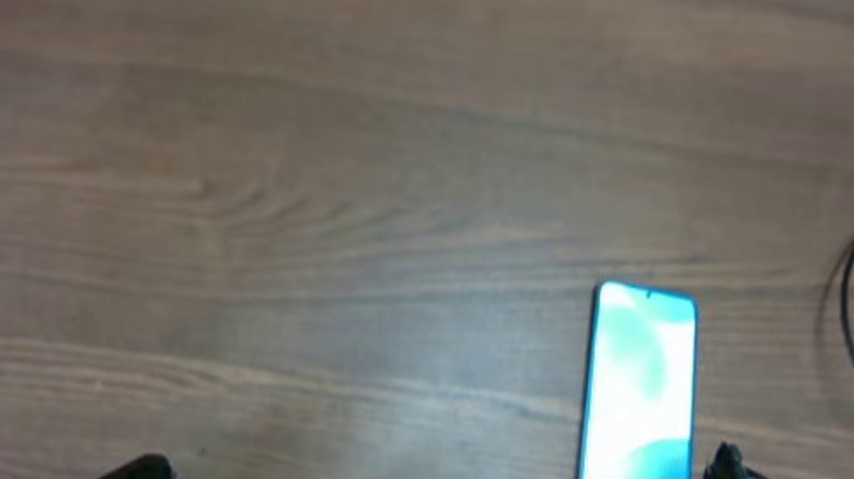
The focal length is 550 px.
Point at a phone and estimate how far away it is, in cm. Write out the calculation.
Position in the image: (643, 349)
Edge pixels: (586, 398), (691, 408)
Span in pixels = √((691 - 586)² + (408 - 398)²) = 105 px
Physical span ≈ 7.4 cm
Distance = focal length · physical span / span in pixels = 550 · 7.4 / 105 = 38.8 cm
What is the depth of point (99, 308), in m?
0.347
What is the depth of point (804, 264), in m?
0.429
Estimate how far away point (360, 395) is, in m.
0.356
